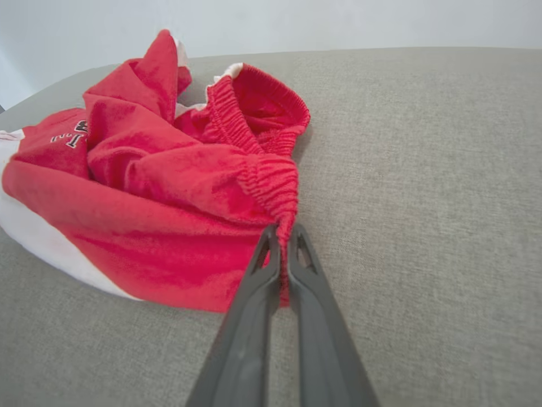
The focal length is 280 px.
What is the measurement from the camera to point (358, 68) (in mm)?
298

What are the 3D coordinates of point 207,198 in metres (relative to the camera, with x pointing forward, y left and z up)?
(0.133, 0.030, 0.003)

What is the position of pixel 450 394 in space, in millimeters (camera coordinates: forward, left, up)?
(92, -68, -73)

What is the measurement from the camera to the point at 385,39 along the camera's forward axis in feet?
1.676

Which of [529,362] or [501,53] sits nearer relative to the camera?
[529,362]

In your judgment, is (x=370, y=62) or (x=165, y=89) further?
(x=370, y=62)

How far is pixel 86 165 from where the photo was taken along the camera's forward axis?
0.619 feet

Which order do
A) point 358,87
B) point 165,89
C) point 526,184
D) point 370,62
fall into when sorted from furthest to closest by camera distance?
point 370,62 > point 358,87 > point 165,89 > point 526,184

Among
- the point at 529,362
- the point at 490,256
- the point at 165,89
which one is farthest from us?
the point at 165,89

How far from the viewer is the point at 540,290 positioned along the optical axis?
4.15 inches

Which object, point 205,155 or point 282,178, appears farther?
point 205,155

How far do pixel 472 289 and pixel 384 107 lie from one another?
16.1 centimetres

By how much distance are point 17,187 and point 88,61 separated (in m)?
0.858

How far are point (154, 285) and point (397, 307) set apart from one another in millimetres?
122

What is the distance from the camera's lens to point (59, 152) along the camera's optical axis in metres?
0.192

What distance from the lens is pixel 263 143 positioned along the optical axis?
7.85 inches

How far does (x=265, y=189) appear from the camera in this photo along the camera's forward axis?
124 millimetres

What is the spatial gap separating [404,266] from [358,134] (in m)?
0.112

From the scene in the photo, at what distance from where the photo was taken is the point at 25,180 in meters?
0.173

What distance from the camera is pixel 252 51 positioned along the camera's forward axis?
632 millimetres

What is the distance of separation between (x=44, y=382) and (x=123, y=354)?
45mm

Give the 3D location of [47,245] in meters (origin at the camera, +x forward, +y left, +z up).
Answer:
(0.172, 0.135, -0.025)

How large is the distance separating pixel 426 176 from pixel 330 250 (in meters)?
0.078
